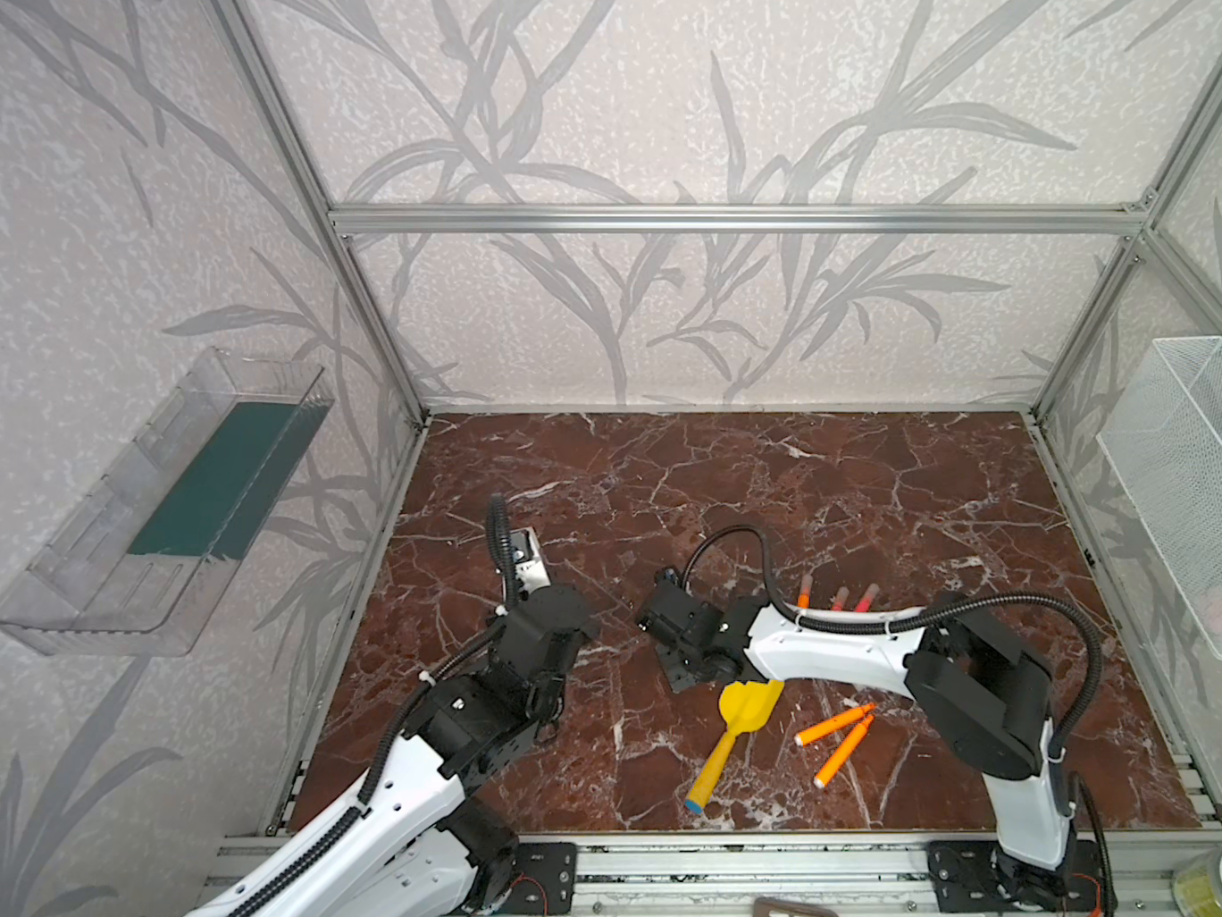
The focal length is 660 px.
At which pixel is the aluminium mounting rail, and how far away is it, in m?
(618, 876), 0.767 m
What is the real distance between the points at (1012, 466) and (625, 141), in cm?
83.4
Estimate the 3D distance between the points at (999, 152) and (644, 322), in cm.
59.2
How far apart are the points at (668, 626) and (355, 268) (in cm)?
75.3
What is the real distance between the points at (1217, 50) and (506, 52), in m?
0.883
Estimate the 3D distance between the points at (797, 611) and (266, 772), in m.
0.745
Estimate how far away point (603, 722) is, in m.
0.875
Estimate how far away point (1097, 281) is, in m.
1.071
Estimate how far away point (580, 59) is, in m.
0.826
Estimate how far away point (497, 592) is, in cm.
99.5
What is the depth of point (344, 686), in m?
0.908
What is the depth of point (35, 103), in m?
0.564
